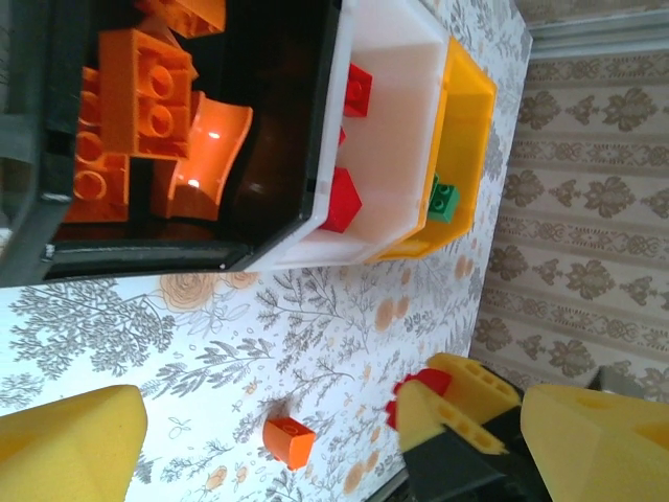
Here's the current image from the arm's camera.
1. Which is more close to camera, the black bin at column 273, row 126 or point column 619, row 366? Tell me briefly.
I'd say the black bin at column 273, row 126.
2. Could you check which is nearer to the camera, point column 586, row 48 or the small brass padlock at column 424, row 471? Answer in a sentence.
I don't see the small brass padlock anywhere in the frame.
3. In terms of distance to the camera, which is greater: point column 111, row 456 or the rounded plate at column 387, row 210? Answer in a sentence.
I don't see the rounded plate anywhere in the frame.
